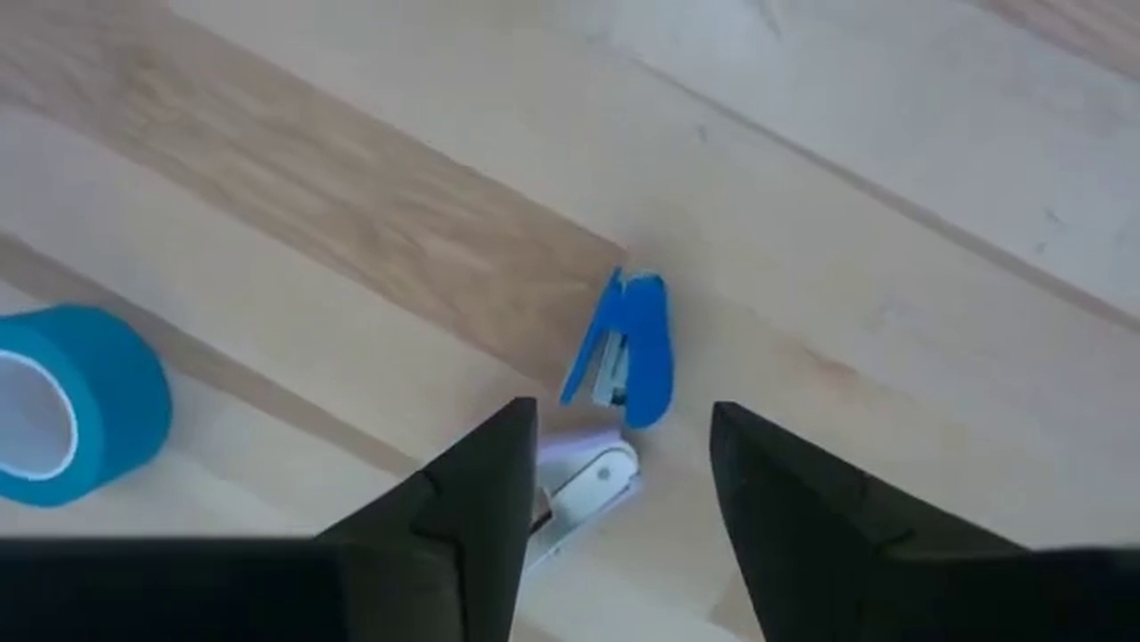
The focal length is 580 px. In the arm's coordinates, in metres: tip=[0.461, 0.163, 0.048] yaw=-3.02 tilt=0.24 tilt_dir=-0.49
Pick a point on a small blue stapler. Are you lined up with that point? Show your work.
Small blue stapler: at (636, 343)
Spot straight below the gripper: (643, 359)
Error right in the image ~ -0.002 m
Error up in the image ~ 0.004 m
Image right, in the arm's axes = (cos(yaw), sin(yaw)) = (cos(-3.02), sin(-3.02)) = (-0.993, -0.121)
Image up, in the arm's axes = (-sin(yaw), cos(yaw)) = (0.121, -0.993)
Move = error right * image right + error up * image up = -0.002 * (-0.993, -0.121) + 0.004 * (0.121, -0.993) = (0.002, -0.004) m
New position = tip + move = (0.461, 0.163) + (0.002, -0.004) = (0.463, 0.159) m
Length of the move = sqrt(0.002**2 + (-0.004)**2) = 0.004 m
Lined up (within 0.02 m)? 0.004 < 0.02, so yes
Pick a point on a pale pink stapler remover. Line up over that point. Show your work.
Pale pink stapler remover: at (588, 489)
Spot straight below the gripper: (643, 359)
Error right in the image ~ -0.015 m
Error up in the image ~ -0.040 m
Image right, in the arm's axes = (cos(yaw), sin(yaw)) = (cos(-3.02), sin(-3.02)) = (-0.993, -0.121)
Image up, in the arm's axes = (-sin(yaw), cos(yaw)) = (0.121, -0.993)
Move = error right * image right + error up * image up = -0.015 * (-0.993, -0.121) + (-0.040) * (0.121, -0.993) = (0.010, 0.042) m
New position = tip + move = (0.461, 0.163) + (0.010, 0.042) = (0.471, 0.205) m
Length of the move = sqrt(0.010**2 + 0.042**2) = 0.043 m
Lined up before moving (within 0.02 m)? 0.043 >= 0.02, so no
